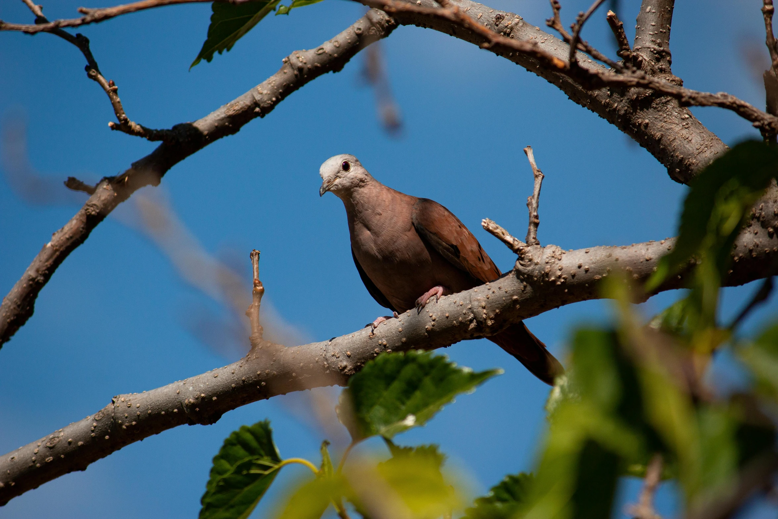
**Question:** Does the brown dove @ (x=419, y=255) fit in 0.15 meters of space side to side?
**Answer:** Yes

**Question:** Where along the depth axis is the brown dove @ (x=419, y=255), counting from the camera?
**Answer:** Approx. 0.44 meters

